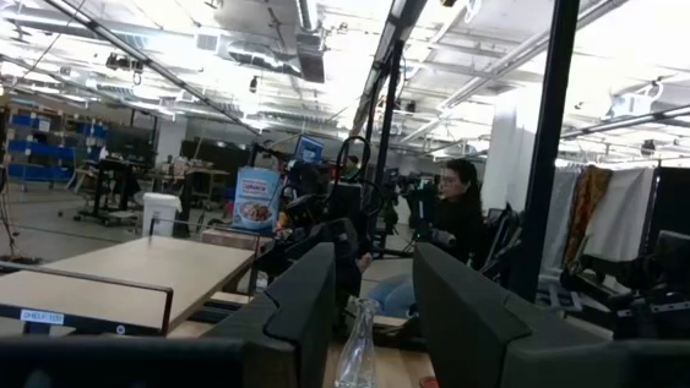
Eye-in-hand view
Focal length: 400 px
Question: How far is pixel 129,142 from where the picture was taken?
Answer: 516.6 cm

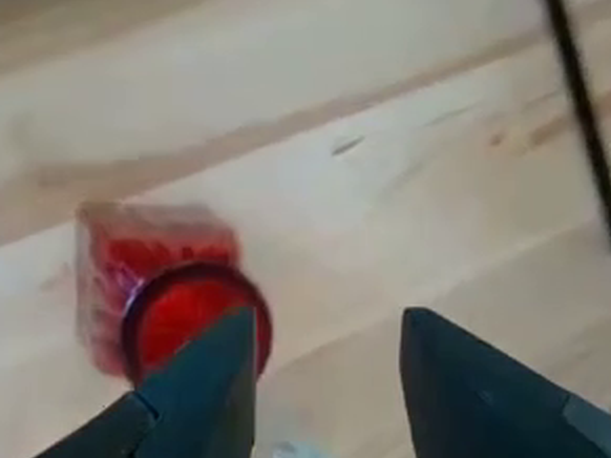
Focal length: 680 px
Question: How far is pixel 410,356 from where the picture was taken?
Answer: 10.0 cm

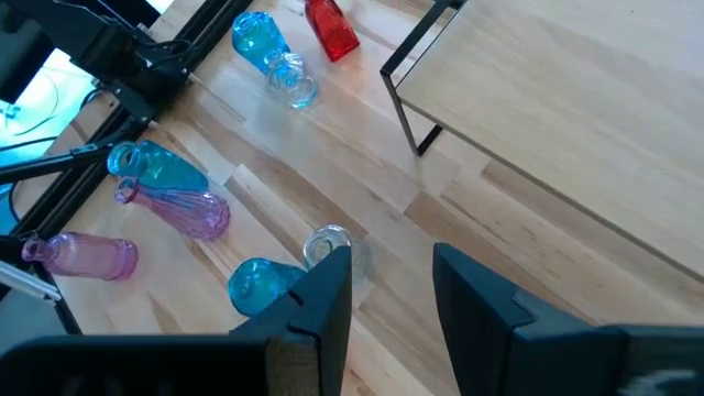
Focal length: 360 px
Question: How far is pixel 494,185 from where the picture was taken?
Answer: 41.6 cm

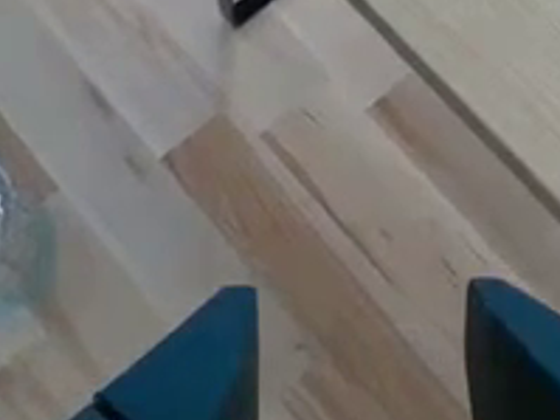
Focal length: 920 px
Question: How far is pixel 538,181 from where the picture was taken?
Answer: 27.7 cm

